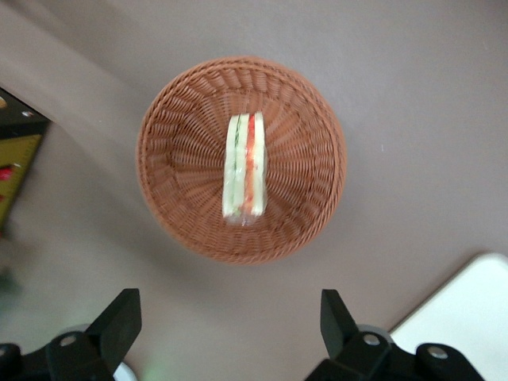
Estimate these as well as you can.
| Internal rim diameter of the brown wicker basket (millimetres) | 274 mm |
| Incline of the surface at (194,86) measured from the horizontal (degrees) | 60° |
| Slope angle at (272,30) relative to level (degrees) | 0° |
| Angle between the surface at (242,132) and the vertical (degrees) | 44° |
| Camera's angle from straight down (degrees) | 17° |
